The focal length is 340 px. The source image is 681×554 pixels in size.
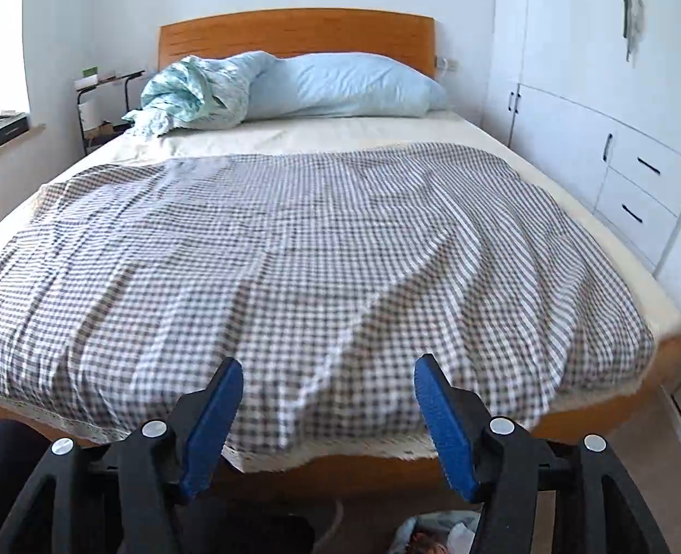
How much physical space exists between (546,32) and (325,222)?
1.696m

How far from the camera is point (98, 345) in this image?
0.336 metres

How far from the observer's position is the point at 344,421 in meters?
0.330

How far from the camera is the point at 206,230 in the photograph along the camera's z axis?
0.576 meters

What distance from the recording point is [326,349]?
373 millimetres

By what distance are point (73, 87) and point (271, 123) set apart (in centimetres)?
150.2

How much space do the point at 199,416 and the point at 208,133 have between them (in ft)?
4.461

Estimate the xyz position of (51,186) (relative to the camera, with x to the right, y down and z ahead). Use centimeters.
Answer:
(-80.3, -25.2, 65.6)

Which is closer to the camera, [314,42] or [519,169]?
[519,169]

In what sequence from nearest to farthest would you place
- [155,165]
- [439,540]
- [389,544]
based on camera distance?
[439,540], [389,544], [155,165]

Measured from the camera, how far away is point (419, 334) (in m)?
0.399

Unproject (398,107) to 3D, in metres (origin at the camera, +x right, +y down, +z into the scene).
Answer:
(0.258, -0.741, 1.336)

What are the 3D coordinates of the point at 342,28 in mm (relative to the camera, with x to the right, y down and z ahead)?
(27, -1472, 1614)

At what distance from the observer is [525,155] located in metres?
1.629

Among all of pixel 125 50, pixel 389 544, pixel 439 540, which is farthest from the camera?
pixel 125 50

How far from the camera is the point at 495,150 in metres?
1.067

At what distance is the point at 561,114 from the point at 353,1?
1374 millimetres

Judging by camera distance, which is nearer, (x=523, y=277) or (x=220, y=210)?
(x=523, y=277)

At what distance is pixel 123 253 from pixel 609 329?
783mm

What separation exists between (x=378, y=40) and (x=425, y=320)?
1928 millimetres

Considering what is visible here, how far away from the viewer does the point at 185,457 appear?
2.71 inches

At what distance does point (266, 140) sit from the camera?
1065mm

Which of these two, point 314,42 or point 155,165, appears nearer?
point 155,165
